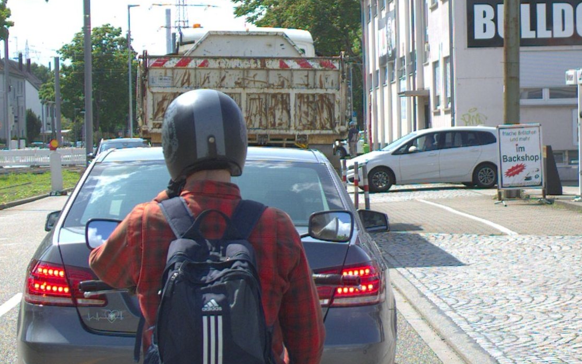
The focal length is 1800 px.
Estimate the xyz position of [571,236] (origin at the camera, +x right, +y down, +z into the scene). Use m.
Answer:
(3.71, 0.72, 23.87)

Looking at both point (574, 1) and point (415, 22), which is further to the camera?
point (415, 22)

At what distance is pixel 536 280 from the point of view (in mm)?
17921

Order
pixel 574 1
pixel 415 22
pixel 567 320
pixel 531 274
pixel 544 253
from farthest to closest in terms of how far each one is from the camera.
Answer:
1. pixel 415 22
2. pixel 574 1
3. pixel 544 253
4. pixel 531 274
5. pixel 567 320

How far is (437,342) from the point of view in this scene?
1354cm

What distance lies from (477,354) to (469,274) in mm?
6706

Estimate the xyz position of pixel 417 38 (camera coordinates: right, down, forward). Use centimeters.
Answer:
(474, -538, 6768)

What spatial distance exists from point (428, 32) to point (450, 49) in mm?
4027

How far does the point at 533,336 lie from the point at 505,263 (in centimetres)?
702

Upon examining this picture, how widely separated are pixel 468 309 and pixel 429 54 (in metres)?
48.7

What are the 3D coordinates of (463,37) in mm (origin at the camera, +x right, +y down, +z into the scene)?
(4956, -4144, 51751)

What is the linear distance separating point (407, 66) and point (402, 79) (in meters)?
4.24

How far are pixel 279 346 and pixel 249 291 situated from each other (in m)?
0.18

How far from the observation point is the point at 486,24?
1952 inches

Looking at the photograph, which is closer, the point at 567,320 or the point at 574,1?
the point at 567,320

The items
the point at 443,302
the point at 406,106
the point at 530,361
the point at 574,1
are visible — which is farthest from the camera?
the point at 406,106

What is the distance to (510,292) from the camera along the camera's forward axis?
55.3 feet

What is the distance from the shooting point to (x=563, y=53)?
4963 centimetres

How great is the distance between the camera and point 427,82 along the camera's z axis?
63.5 meters

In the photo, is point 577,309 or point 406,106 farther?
point 406,106

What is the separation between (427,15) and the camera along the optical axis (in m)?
63.2

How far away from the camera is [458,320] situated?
1476 centimetres

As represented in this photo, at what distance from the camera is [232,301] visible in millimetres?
4614
